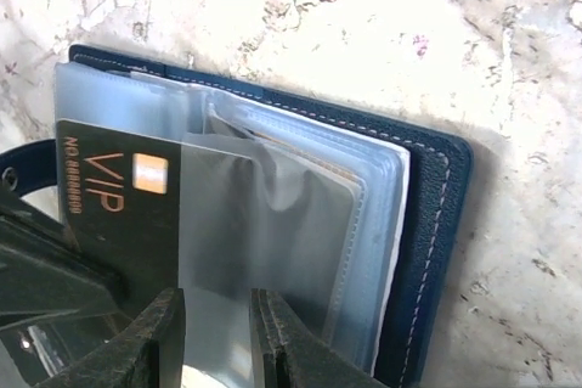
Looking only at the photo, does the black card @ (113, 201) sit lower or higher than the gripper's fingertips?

Higher.

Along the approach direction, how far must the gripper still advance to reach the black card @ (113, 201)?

0.8 inches.

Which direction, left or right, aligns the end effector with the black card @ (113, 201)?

Left.

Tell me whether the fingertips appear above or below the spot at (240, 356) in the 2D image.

Above.

